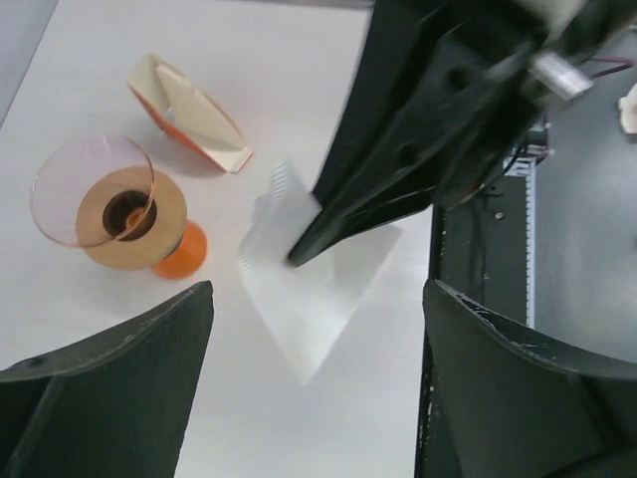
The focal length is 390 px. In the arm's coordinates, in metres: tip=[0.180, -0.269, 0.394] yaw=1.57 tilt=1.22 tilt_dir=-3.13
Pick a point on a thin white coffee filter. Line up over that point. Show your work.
Thin white coffee filter: pixel (306, 304)
Going straight down, the gripper lands at: (323, 311)
Error right in the picture ≈ -0.008 m
Error up in the picture ≈ 0.002 m
Picture right, in the arm's axes = (cos(yaw), sin(yaw)) = (cos(1.57), sin(1.57)) = (0.001, 1.000)
Picture up, in the arm's axes = (-sin(yaw), cos(yaw)) = (-1.000, 0.001)
Move = error right × picture right + error up × picture up = -0.008 × (0.001, 1.000) + 0.002 × (-1.000, 0.001) = (-0.002, -0.008) m
Target = tip + move = (0.180, -0.269) + (-0.002, -0.008) = (0.178, -0.277) m
Length of the move = √((-0.002)² + (-0.008)²) = 0.008 m
Lined up already (within 0.02 m)? 0.008 < 0.02, so yes
